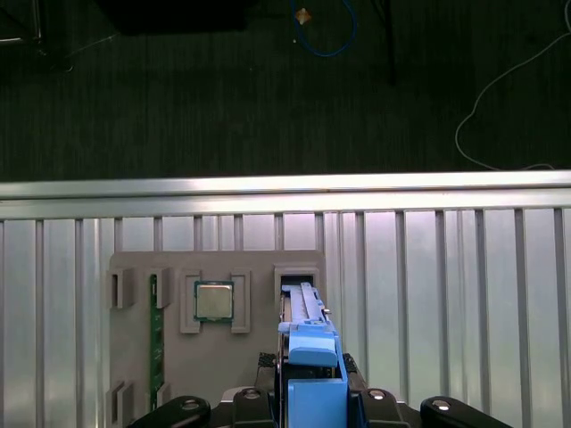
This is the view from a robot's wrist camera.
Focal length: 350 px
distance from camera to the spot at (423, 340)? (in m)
The depth is 0.344 meters.

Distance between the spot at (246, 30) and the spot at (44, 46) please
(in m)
Approximately 0.632 meters.

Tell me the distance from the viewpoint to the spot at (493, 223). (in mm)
It's about 348 millimeters away.

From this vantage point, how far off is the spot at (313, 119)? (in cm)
I'd estimate 117.8 centimeters.

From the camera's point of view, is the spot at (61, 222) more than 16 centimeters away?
yes

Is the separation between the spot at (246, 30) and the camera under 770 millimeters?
no

